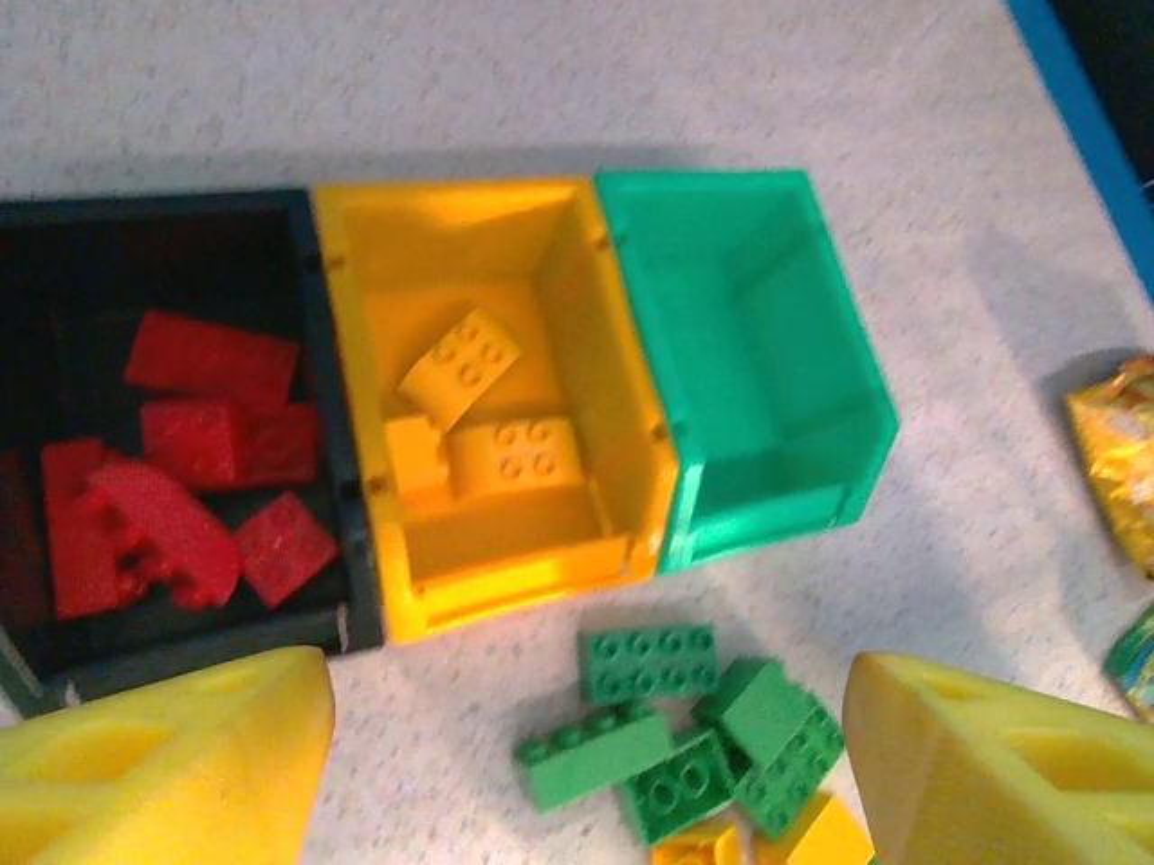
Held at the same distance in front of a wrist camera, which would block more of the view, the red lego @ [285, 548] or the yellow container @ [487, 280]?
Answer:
The yellow container
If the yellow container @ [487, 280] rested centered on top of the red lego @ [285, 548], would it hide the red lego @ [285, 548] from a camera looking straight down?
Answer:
Yes
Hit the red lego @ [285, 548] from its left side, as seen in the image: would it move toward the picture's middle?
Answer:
Yes
